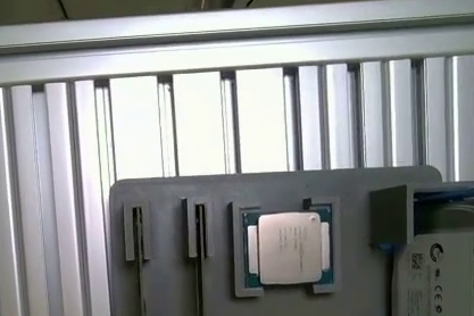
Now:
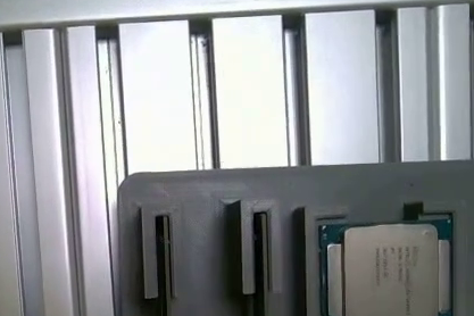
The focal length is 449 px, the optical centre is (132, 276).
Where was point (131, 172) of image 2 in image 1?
[118, 179]
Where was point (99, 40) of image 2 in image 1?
[96, 90]
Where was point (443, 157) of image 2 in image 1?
[332, 166]
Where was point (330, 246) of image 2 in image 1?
[249, 227]
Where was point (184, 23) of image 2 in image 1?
[154, 77]
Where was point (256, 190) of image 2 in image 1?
[200, 190]
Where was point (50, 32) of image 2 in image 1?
[63, 85]
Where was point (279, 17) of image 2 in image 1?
[217, 73]
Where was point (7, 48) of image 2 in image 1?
[34, 95]
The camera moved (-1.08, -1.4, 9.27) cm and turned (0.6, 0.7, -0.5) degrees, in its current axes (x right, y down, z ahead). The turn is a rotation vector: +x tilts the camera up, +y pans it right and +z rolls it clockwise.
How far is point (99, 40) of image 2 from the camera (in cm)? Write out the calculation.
Same point in image 1: (96, 90)
Lens distortion: small
With the camera's turn undone = (96, 90) rotated by (-0.6, -0.7, 0.5) degrees = (92, 95)
Disparity in y = 95 - 40 = 55 px
Pixels from centre = 95 - 276 = -181 px
Depth = (focal length · move down - pixels from centre · move ahead) / disparity = (449 · (-1.4) - (-181) · 9.27) / 55 = (-628.6 - (-1677.87)) / 55 = 1049.27 / 55 = 19.1 cm
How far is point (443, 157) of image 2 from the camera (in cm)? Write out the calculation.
Same point in image 1: (332, 166)
Lens distortion: too large to triangulate
Depth by eye ≈ 19.1 cm
